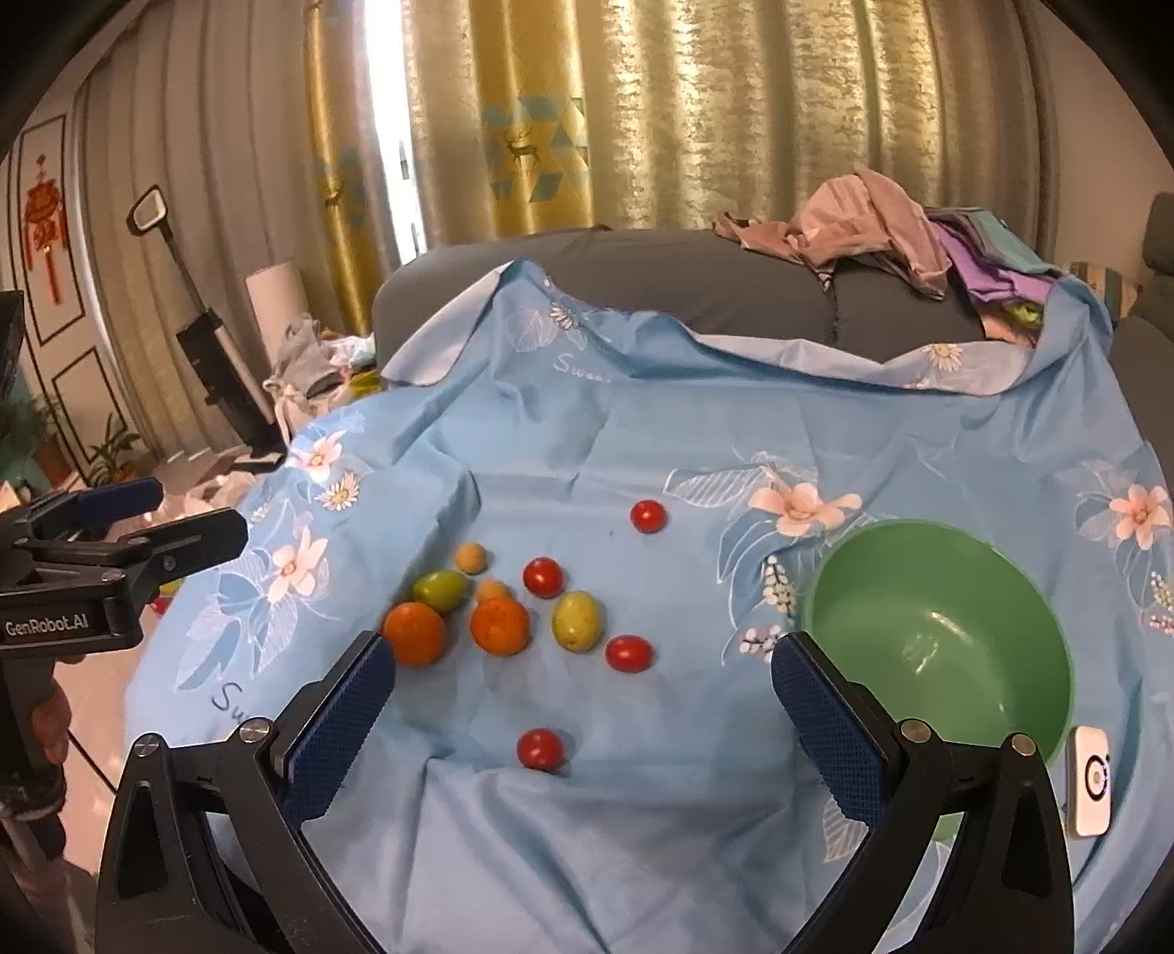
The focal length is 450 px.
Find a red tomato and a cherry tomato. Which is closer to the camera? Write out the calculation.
Red tomato: at (629, 654), depth ~ 27.9 cm
Cherry tomato: at (544, 574), depth ~ 33.4 cm
Comparison: 27.9 < 33.4
Closer: red tomato
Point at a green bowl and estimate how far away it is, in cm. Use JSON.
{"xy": [923, 614], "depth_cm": 26.3}
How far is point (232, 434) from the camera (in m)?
1.40
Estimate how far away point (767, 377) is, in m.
0.59
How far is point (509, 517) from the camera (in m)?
0.42
